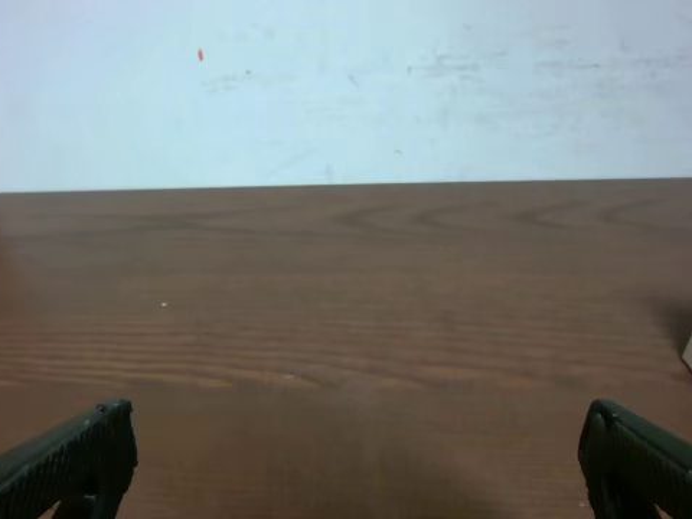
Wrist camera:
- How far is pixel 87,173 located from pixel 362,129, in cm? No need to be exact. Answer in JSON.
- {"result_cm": 38}
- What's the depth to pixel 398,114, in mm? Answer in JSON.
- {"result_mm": 573}
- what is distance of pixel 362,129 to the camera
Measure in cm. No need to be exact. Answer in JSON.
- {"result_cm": 58}
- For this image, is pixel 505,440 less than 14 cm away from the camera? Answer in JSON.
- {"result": false}
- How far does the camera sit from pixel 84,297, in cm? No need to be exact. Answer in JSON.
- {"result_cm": 43}
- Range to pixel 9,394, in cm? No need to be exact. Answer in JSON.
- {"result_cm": 33}
